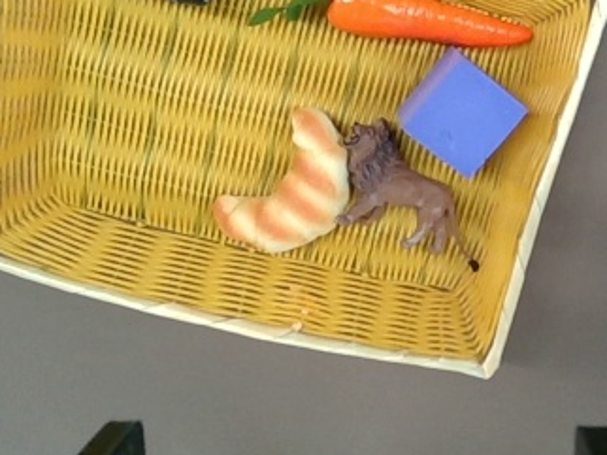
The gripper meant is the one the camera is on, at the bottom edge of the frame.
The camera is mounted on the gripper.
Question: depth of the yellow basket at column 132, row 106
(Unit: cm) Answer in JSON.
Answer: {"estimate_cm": 53.8}

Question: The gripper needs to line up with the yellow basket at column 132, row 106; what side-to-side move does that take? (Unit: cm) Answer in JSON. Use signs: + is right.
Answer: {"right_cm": -19.5}

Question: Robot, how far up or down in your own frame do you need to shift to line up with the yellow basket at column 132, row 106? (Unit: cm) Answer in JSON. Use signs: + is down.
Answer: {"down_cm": -6.7}

